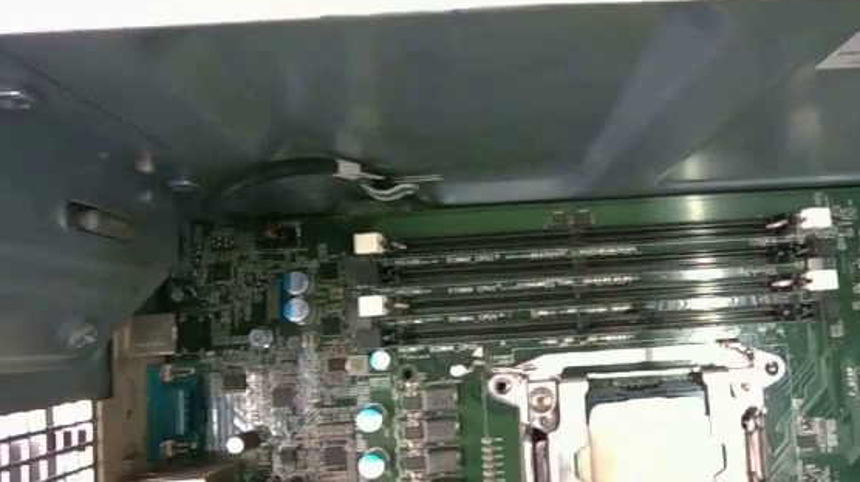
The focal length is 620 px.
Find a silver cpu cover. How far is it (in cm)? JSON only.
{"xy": [645, 436], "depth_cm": 20.3}
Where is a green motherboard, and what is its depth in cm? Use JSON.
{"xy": [344, 342], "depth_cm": 21.0}
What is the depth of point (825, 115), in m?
0.146
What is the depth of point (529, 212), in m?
0.215
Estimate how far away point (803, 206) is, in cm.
21.8
